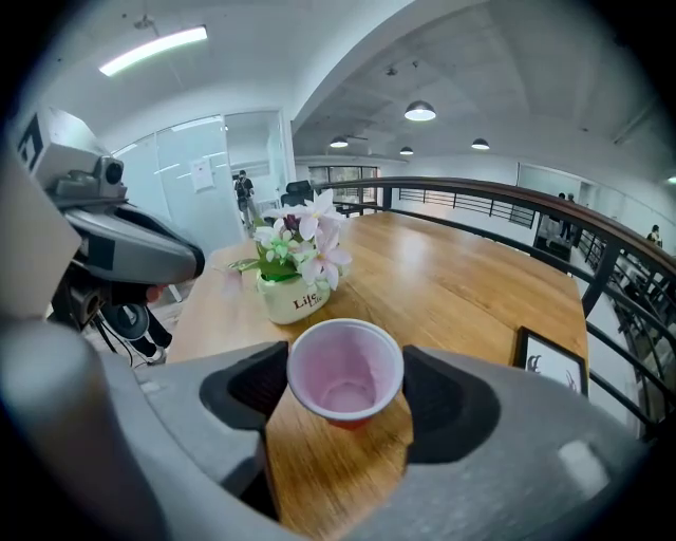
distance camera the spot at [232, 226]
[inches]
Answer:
Maybe 98.2 inches.
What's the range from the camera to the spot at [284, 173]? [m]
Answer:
The camera is 2.532 metres from the spot at [284, 173].
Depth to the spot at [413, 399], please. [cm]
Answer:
Roughly 6.7 centimetres.
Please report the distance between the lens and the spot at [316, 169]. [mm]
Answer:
5214 millimetres.
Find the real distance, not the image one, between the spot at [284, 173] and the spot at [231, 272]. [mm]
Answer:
Straight line: 2996 millimetres.
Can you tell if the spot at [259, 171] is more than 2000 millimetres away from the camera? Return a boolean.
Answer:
True
